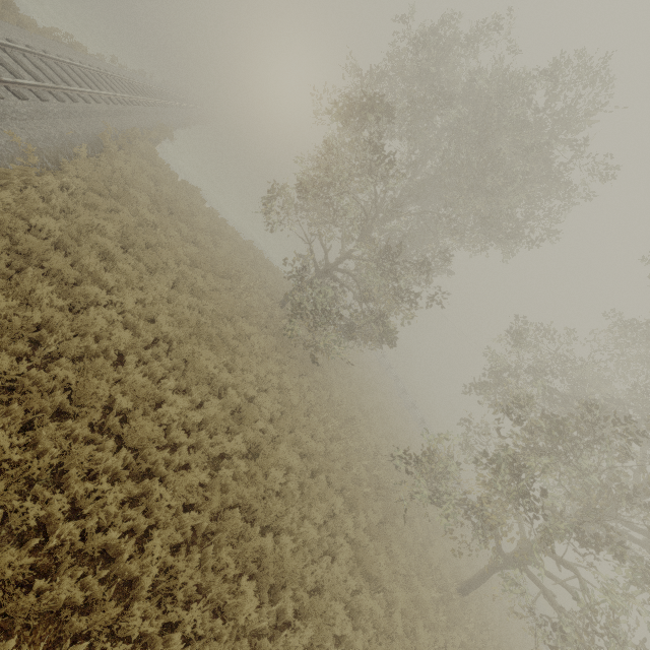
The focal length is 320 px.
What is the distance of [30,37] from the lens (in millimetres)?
14922

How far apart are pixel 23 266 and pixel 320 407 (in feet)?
35.6

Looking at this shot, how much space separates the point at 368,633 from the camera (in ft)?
26.3

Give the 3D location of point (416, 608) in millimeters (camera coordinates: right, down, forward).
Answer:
(2919, 9014, 10320)

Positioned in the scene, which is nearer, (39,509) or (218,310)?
(39,509)

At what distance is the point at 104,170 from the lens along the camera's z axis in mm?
12812

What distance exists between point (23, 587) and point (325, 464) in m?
8.21

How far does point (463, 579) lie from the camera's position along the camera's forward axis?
1447 centimetres

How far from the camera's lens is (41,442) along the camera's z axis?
4.99 metres

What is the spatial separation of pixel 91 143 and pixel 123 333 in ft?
34.0

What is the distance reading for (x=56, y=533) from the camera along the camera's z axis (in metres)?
4.34

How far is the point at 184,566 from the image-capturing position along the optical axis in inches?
202

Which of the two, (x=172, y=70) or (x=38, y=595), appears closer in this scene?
(x=38, y=595)

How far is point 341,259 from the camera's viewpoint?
18547mm

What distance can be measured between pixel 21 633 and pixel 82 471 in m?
1.88

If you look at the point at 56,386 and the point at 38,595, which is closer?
the point at 38,595

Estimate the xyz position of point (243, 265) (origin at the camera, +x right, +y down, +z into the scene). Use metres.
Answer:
(-4.84, -3.52, 19.25)

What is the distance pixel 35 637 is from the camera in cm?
387

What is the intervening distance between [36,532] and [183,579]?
2161 mm

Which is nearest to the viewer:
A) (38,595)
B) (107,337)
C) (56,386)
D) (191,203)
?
(38,595)

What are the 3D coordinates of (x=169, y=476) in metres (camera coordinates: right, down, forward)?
(-2.98, 2.91, 6.22)

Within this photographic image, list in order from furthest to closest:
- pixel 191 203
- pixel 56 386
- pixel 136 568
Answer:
pixel 191 203 > pixel 56 386 > pixel 136 568

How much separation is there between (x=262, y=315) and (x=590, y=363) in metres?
17.6
